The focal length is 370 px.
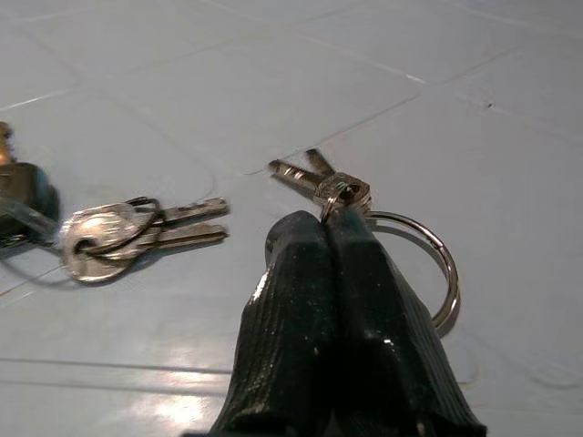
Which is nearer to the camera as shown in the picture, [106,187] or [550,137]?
[106,187]

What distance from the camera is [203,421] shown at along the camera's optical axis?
8.1 centimetres

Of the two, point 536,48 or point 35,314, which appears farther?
point 536,48

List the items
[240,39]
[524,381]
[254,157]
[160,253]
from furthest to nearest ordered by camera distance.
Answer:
[240,39] → [254,157] → [160,253] → [524,381]

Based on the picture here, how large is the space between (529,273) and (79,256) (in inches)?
5.21

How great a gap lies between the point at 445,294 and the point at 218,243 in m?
0.069

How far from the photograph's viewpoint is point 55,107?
0.560 ft

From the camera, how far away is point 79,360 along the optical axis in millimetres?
91

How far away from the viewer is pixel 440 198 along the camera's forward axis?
128 mm

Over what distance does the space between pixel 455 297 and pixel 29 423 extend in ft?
0.339

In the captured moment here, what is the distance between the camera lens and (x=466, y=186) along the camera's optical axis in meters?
0.134

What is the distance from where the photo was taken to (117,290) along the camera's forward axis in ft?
0.345

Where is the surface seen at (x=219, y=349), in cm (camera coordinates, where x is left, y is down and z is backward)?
(1.8, 3.4, -9.3)

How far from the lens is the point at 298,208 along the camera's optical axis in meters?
0.129

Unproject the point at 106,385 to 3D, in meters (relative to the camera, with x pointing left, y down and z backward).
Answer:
(0.044, 0.040, -0.087)

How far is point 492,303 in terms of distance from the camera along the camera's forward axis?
100 mm

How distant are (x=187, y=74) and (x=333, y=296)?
6.67 inches

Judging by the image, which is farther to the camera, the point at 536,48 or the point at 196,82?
the point at 536,48

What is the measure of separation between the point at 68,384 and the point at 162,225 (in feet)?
0.164

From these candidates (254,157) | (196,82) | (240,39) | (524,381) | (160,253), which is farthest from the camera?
(240,39)

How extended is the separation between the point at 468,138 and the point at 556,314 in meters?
0.085

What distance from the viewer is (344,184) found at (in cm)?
13.1

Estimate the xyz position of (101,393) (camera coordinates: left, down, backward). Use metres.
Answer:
(0.044, 0.042, -0.085)
